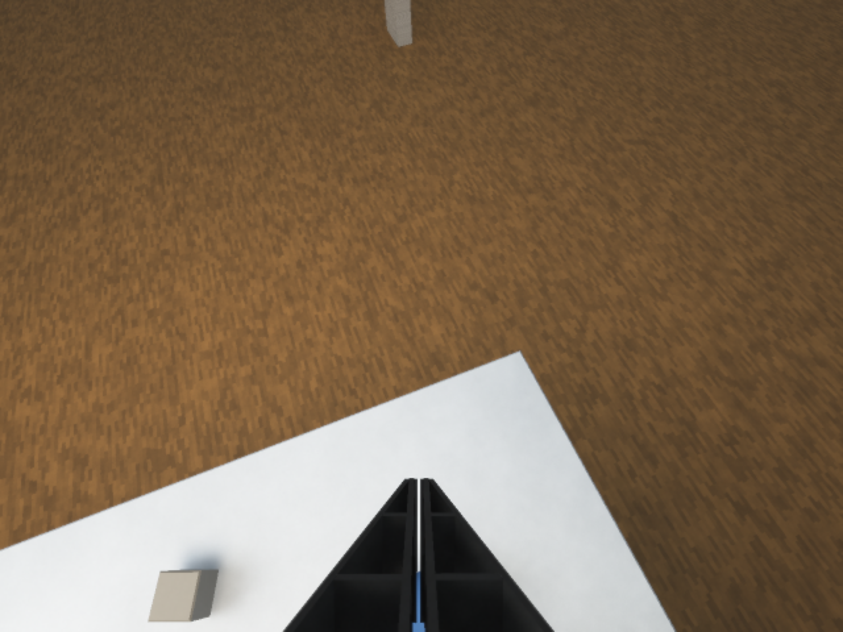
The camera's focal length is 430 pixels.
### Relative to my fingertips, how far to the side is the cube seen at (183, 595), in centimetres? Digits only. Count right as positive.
-18.3

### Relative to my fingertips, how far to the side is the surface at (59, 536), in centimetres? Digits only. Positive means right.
-32.4

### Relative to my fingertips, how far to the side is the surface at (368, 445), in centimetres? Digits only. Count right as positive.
-5.0

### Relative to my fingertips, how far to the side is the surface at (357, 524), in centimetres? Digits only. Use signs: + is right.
-5.5

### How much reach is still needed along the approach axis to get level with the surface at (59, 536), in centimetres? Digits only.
25.3

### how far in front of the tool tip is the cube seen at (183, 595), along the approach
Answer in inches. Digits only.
7.8

